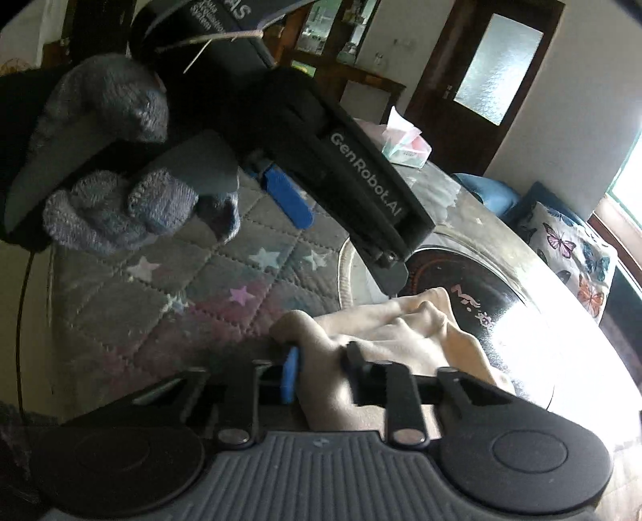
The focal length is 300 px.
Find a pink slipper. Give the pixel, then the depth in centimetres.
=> Not visible
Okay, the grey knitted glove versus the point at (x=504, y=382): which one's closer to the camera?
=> The grey knitted glove
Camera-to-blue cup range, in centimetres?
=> Not found
